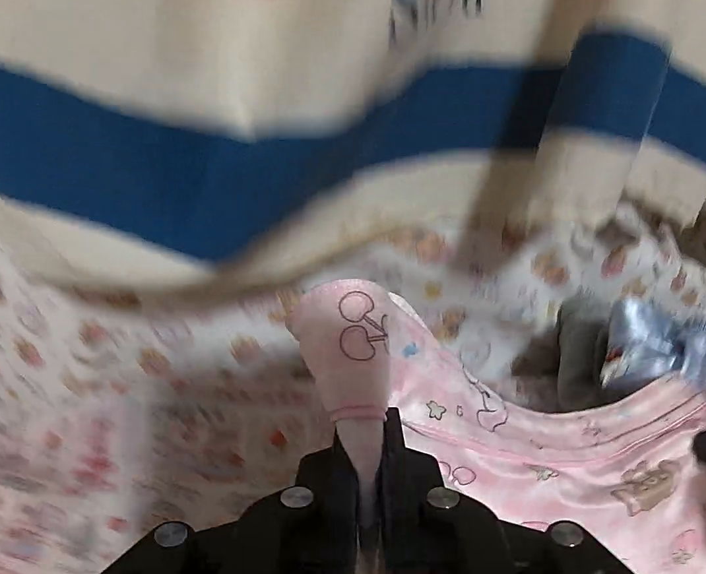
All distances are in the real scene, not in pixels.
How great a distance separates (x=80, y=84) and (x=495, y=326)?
1.108 feet

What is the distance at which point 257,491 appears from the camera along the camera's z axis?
0.677 ft

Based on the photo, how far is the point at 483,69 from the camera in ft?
0.693

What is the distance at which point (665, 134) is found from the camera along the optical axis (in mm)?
198

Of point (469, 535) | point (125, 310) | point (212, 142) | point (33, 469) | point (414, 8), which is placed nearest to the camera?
point (469, 535)

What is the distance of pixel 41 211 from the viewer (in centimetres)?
14.7

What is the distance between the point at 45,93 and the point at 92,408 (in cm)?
20.3

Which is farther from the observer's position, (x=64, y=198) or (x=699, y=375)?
(x=699, y=375)

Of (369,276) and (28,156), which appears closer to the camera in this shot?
(28,156)

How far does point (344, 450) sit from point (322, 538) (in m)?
0.029

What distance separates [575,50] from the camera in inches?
6.47

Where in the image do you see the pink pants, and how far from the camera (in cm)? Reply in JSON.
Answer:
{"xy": [561, 466], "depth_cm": 14.6}

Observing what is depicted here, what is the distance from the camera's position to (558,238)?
0.294m

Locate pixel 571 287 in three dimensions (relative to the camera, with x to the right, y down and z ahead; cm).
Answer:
(19.5, -0.2, 32.6)

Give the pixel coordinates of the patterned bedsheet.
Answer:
(1,400)

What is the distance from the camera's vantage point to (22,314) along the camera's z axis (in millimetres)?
244

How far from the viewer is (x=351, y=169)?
20.7 centimetres

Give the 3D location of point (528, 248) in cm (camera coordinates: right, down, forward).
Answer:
(13.6, -3.1, 29.5)

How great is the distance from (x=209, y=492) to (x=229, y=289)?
0.136m
